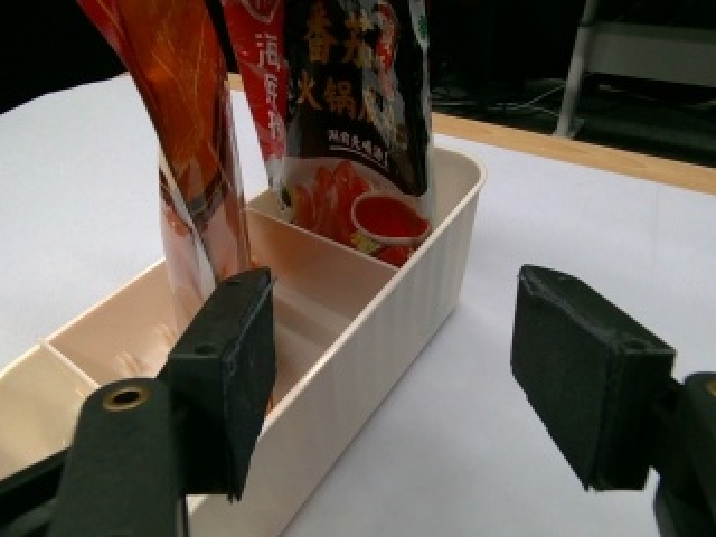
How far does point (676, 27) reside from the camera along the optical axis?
1.457 metres

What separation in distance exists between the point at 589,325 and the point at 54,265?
0.385 metres

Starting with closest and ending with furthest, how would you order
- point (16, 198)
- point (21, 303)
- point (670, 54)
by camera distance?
point (21, 303), point (16, 198), point (670, 54)

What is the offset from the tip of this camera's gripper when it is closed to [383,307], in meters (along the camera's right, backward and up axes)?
(0.002, -0.075, -0.008)

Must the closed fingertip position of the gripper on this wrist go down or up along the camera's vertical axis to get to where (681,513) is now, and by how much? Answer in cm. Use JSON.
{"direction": "down", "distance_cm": 2.6}

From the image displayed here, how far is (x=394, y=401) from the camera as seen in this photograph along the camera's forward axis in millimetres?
252

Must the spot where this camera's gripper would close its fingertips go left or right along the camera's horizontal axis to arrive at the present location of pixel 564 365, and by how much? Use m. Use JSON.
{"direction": "right", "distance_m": 0.027}

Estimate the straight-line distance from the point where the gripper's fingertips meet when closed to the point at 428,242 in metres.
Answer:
0.095

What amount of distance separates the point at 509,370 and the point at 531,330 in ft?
0.601

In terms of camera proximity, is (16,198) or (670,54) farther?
(670,54)

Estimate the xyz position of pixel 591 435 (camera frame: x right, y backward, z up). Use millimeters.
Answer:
(35, -74, -25)

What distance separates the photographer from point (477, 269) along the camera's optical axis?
322 millimetres

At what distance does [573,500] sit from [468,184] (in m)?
0.155

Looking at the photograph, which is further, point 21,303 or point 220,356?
point 21,303

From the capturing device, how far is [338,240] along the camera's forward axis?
0.858 ft

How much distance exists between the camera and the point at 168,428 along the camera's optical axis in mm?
60

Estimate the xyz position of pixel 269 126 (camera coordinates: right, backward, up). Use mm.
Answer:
(-51, -278, 81)

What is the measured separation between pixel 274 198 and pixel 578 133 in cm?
174.8

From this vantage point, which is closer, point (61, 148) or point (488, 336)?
point (488, 336)

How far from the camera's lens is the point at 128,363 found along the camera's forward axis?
10.41 inches

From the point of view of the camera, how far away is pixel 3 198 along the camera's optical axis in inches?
17.07

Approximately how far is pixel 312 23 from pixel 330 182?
0.075 metres

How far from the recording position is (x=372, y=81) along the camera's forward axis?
0.198 m

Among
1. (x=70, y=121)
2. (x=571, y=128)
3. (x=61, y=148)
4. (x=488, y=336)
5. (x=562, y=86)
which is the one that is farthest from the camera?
(x=562, y=86)

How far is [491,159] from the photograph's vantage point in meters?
0.418

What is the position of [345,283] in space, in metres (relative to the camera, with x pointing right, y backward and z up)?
(-0.007, -0.267, -0.008)

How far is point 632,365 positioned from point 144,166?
18.60 inches
